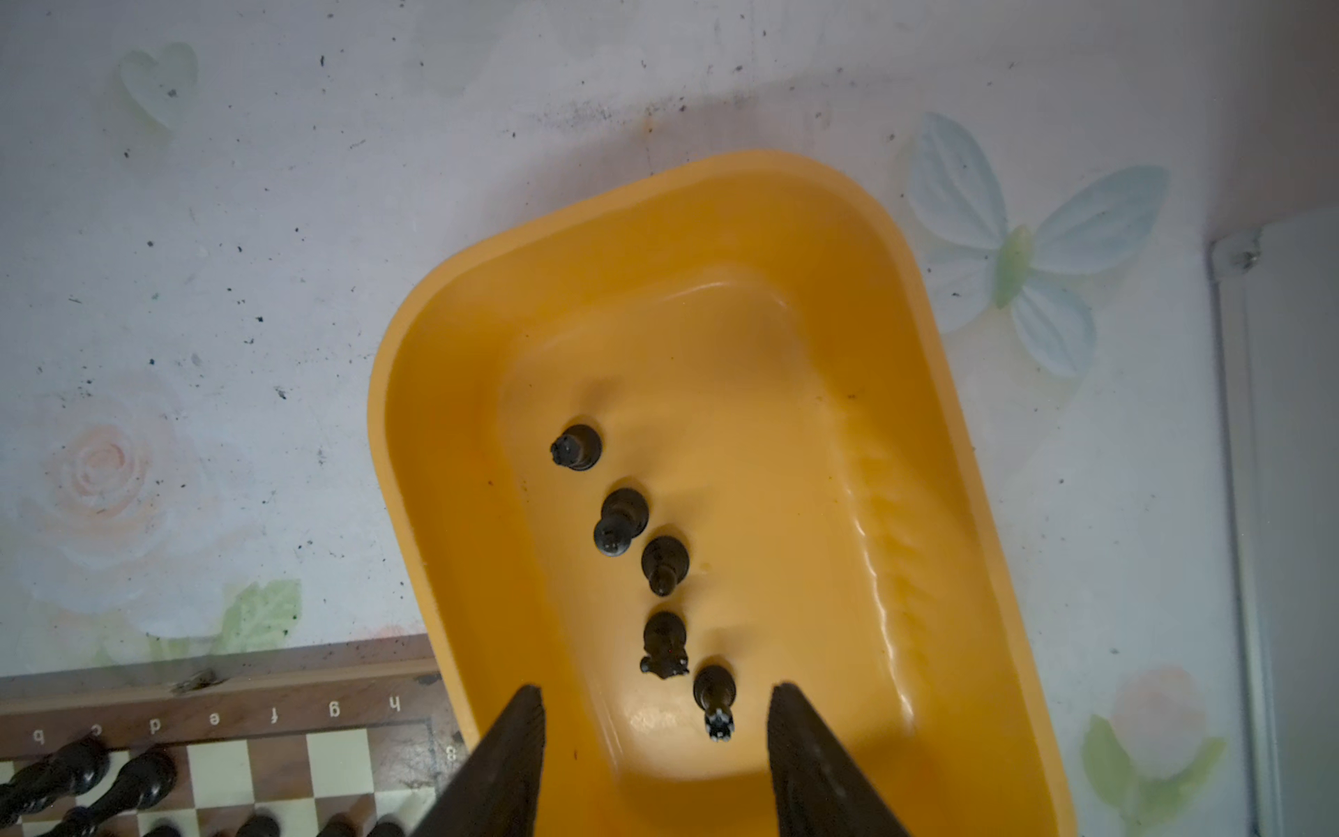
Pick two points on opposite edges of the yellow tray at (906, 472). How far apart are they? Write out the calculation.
True size ≈ 16.3 cm
Opposite edges: (428, 633), (978, 472)
Size in pixels = √((978 - 428)² + (633 - 472)²) = 573 px
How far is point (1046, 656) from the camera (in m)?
0.200
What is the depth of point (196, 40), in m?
0.198
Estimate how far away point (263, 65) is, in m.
0.198
